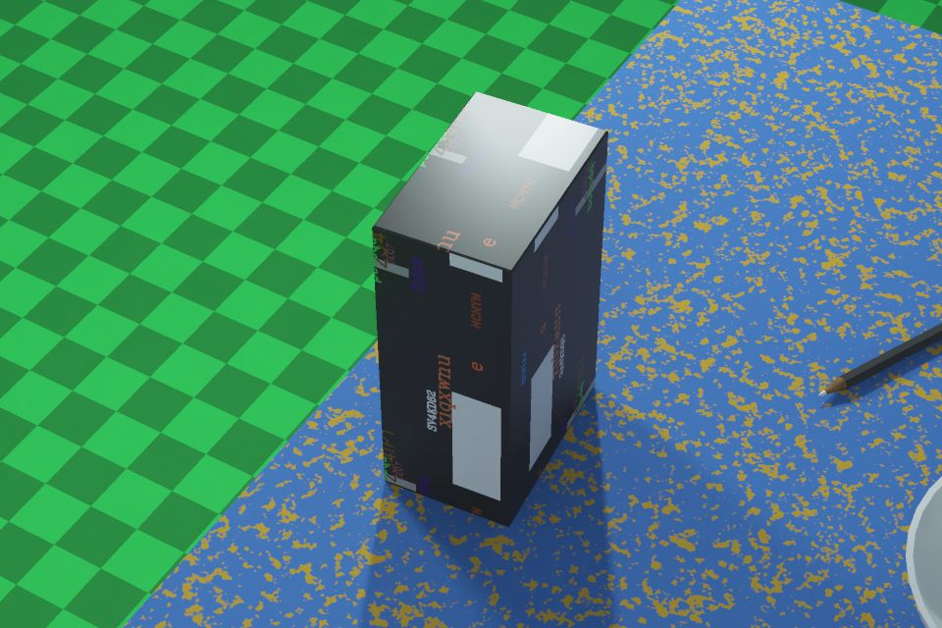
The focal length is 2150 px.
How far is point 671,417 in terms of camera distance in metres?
1.01

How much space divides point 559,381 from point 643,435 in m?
0.06

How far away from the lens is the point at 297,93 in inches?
85.27

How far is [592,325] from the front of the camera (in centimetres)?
98.9

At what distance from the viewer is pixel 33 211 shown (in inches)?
80.37

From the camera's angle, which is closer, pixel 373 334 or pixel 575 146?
pixel 575 146

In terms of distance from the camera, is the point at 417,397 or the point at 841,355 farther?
the point at 841,355

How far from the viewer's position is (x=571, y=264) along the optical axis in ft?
3.04

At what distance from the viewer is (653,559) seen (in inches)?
37.49

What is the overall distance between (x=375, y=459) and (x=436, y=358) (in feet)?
0.34

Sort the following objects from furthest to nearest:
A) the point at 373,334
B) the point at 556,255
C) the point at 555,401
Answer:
the point at 373,334 > the point at 555,401 > the point at 556,255

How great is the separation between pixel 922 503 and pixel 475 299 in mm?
213

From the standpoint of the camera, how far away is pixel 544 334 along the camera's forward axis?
0.92 meters

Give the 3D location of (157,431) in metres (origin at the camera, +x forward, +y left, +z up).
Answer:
(1.841, 0.268, -0.100)

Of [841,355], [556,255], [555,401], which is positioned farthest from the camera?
[841,355]

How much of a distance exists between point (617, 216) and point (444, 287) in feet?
0.83

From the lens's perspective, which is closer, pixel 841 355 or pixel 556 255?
pixel 556 255

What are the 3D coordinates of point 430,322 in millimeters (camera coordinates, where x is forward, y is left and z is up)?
(896, 17, -3)

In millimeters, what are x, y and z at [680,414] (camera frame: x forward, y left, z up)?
(1014, -99, -47)

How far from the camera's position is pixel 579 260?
93.6cm

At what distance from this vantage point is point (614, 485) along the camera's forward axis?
3.226 ft

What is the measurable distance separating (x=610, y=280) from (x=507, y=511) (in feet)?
0.56

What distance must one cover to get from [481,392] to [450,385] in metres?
0.01
